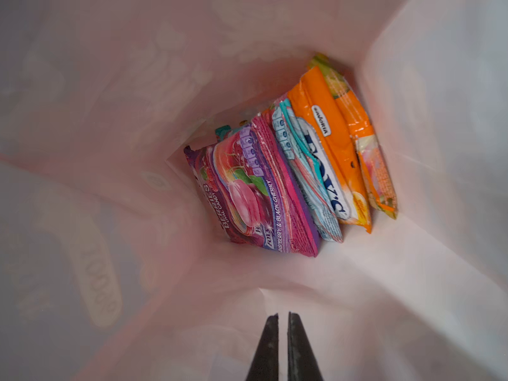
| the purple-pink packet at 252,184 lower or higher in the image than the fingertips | higher |
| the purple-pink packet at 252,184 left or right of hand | left |
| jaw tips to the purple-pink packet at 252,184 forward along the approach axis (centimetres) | 12 |
